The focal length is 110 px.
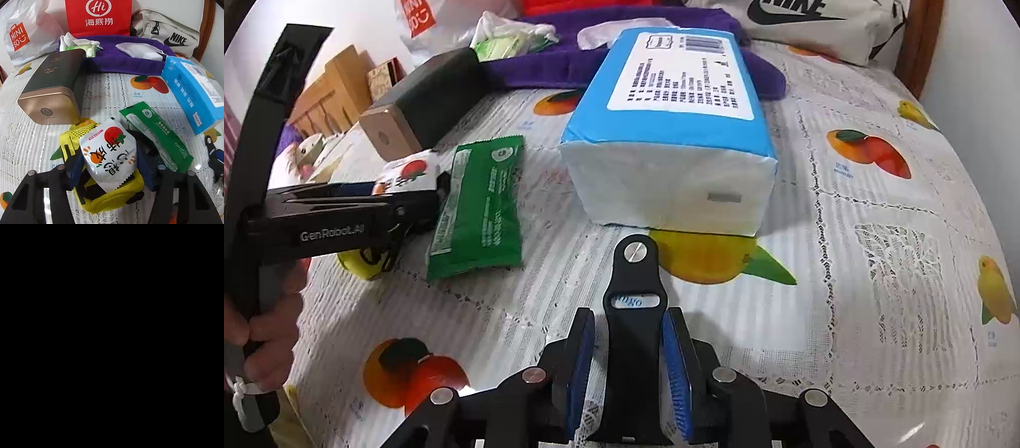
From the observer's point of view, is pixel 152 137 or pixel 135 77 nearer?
pixel 152 137

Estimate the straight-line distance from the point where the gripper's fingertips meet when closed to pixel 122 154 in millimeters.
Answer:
38

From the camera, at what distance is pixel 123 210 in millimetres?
81

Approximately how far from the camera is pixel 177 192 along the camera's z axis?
0.290 feet

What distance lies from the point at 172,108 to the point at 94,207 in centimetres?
18.9

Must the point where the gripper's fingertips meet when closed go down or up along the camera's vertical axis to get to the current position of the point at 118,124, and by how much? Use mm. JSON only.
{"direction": "up", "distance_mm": 32}

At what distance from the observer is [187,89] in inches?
5.75

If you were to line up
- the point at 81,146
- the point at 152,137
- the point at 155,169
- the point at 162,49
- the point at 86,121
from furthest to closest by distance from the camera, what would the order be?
1. the point at 162,49
2. the point at 86,121
3. the point at 152,137
4. the point at 81,146
5. the point at 155,169

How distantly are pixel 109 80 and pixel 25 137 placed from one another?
0.612 ft

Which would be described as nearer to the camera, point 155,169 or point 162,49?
point 155,169

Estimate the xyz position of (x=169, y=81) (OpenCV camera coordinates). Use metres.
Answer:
(0.121, -0.066, 0.197)

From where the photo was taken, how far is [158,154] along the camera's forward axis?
0.109 meters

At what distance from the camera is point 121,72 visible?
0.217m

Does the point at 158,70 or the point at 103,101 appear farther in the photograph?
the point at 158,70

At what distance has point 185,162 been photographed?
4.10 inches

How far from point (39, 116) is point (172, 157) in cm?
18.5

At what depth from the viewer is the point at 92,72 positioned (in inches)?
8.31

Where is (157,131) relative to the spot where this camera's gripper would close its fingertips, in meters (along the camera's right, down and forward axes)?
(0.062, -0.020, 0.004)

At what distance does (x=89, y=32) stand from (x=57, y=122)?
35.1 centimetres

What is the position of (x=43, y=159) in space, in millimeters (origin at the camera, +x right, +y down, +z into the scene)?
(-92, 62, 110)

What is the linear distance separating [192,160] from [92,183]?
0.463 ft

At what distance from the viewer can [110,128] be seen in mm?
103

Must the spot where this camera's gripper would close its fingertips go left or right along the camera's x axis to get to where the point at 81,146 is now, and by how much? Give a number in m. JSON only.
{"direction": "left", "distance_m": 0.027}

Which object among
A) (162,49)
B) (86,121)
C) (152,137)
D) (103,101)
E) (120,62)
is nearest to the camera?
(152,137)

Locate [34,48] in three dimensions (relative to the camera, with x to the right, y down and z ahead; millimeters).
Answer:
(-265, -227, 243)

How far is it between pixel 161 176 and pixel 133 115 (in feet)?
0.303

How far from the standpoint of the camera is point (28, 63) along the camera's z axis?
0.903 ft
